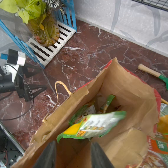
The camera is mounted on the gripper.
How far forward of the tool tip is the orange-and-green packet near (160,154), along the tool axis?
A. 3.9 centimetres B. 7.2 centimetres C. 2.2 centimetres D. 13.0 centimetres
D

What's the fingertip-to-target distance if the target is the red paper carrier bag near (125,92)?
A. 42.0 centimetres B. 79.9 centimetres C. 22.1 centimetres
C

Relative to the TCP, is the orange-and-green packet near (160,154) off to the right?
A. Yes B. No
A

